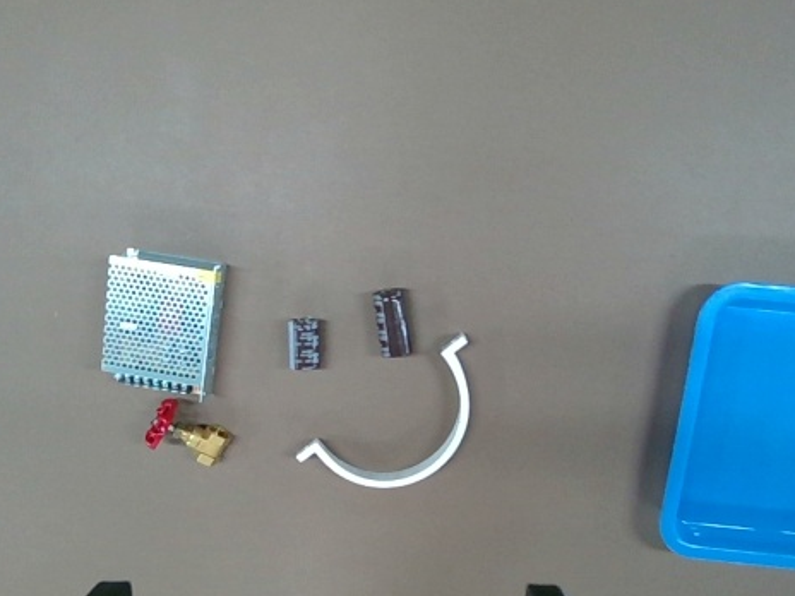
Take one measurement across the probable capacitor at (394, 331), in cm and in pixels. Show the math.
Real size ≈ 6.2 cm
Edges: (389, 290), (398, 356)
Apparent size = √((398 - 389)² + (356 - 290)²) = 67 px
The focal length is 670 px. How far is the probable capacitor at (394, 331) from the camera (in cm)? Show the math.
Depth = focal length · real size / apparent size = 670 · 6.2 / 67 = 62.0 cm
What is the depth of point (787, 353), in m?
0.618
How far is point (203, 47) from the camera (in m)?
0.598
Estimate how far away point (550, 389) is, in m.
0.639
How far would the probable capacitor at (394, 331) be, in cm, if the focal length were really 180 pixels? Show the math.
Depth = focal length · real size / apparent size = 180 · 6.2 / 67 = 16.7 cm
